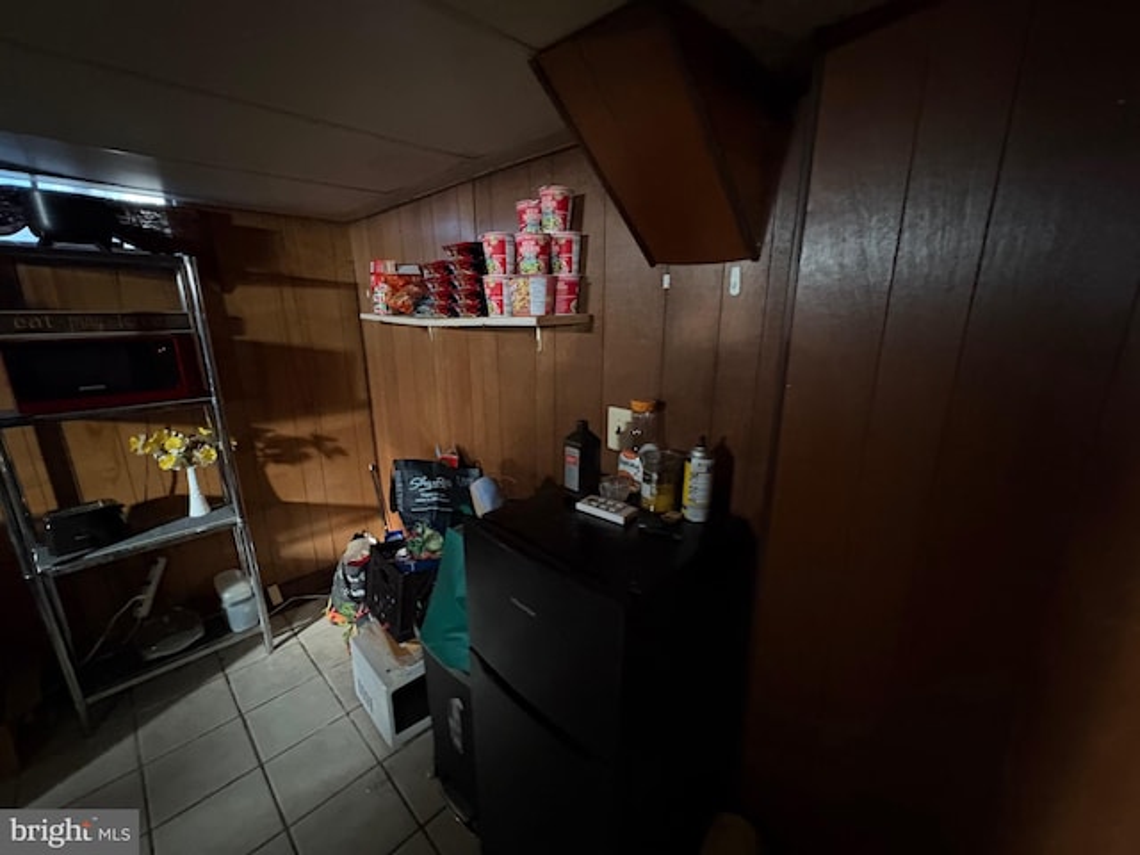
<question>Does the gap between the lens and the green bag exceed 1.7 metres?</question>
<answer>No.</answer>
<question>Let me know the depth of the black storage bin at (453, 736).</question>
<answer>1.35 metres.</answer>
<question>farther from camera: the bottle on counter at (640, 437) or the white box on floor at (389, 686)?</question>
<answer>The white box on floor.</answer>
